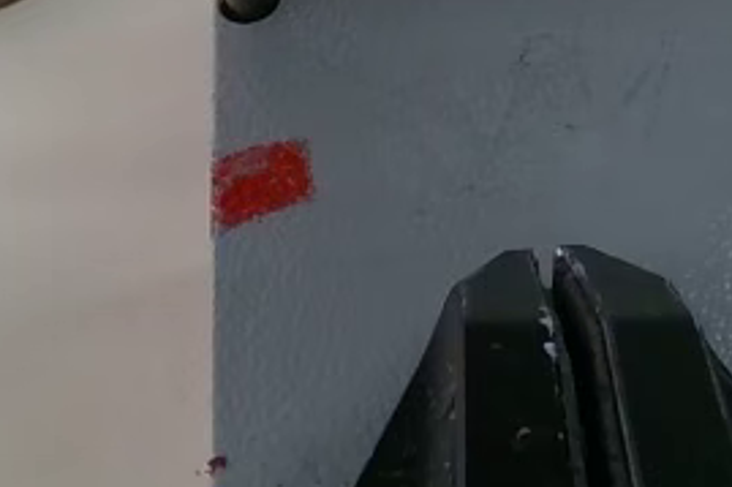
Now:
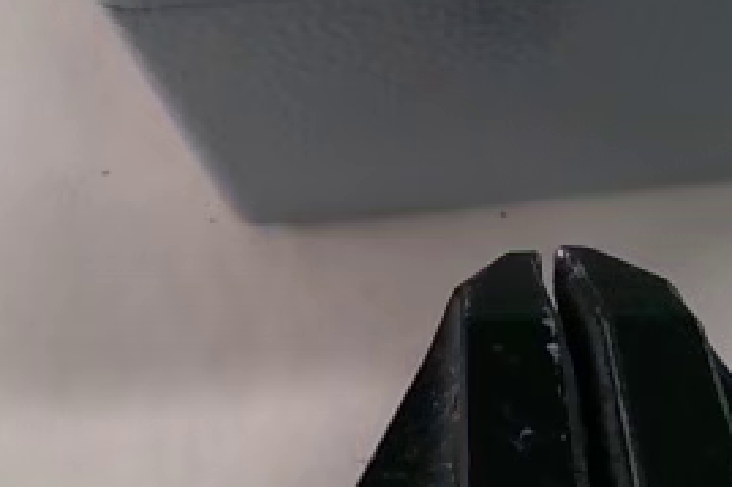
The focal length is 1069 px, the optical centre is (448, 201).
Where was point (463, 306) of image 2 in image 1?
on the gripper
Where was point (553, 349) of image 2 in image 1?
on the gripper
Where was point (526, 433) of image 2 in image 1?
on the gripper
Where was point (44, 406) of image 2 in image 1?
out of view
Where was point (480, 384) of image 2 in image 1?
on the gripper
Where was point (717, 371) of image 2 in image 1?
on the gripper
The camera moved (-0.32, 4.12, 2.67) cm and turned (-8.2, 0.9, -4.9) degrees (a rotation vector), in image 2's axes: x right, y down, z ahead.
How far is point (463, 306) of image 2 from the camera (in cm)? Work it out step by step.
Same point in image 1: it moves with the camera, so can't triangulate
Depth by eye ≈ 8.5 cm
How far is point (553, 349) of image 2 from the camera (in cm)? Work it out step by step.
Same point in image 1: it moves with the camera, so can't triangulate
Depth by eye ≈ 7.6 cm
